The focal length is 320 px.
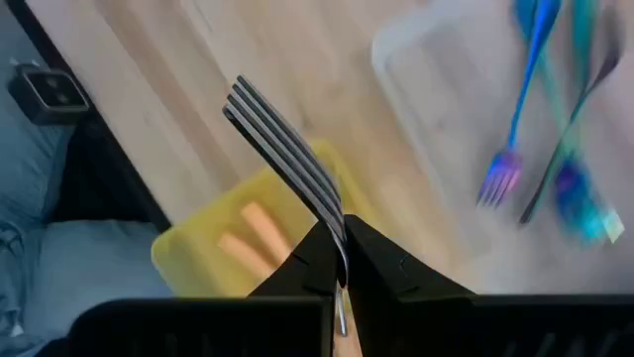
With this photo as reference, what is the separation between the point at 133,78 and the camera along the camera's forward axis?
321mm

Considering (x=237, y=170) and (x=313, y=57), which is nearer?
(x=313, y=57)

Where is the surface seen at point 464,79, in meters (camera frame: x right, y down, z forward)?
(0.124, -0.081, 0.269)

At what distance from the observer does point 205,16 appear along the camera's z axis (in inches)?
11.69

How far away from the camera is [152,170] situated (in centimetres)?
33.7

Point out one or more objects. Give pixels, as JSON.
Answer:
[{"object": "fork", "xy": [282, 139]}]

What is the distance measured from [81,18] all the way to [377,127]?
1.023ft

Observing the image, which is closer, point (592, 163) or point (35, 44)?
point (592, 163)

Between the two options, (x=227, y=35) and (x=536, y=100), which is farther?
(x=227, y=35)

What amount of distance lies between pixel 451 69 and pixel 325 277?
257 mm

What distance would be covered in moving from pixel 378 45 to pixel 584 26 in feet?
0.51

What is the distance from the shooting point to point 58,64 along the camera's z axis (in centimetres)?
33.2

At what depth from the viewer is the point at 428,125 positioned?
0.921 feet

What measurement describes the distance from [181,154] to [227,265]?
0.12m

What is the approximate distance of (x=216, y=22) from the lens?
0.30 metres

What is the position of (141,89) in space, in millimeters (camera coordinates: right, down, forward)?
(-175, -87, 322)

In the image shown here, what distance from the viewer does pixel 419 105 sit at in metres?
0.28

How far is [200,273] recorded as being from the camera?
0.34 m
